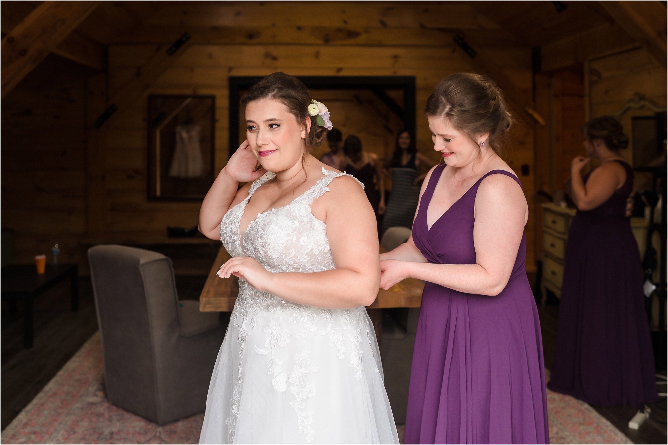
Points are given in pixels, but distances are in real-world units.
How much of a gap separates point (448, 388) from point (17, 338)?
3.82 meters

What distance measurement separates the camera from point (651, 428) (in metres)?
2.93

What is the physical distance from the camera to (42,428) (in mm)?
2936

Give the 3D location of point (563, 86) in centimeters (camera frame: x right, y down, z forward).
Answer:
(274, -162, 708)

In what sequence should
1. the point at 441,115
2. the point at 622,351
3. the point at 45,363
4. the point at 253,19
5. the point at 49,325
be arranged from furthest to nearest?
the point at 253,19 → the point at 49,325 → the point at 45,363 → the point at 622,351 → the point at 441,115

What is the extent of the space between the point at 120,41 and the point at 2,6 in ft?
7.97

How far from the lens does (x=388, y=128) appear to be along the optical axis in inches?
369

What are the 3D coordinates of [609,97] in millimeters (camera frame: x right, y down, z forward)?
(2602, -1179, 5613)

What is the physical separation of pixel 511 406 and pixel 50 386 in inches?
112

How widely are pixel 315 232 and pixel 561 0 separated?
4.98 metres

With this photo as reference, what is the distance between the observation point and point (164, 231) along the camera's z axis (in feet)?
23.2

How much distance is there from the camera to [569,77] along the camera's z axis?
7098 mm

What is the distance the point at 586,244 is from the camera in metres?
3.43

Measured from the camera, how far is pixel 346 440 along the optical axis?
156cm

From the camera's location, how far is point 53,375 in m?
3.69

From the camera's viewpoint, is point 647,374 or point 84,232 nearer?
point 647,374

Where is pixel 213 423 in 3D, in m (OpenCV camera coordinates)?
(-0.35, 0.58, 1.72)

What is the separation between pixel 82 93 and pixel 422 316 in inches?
246

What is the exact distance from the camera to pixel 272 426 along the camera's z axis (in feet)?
5.08

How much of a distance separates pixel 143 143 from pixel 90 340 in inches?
125

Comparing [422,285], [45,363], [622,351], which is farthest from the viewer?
[45,363]

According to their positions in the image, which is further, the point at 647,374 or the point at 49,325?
the point at 49,325

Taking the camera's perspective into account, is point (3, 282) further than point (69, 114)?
No
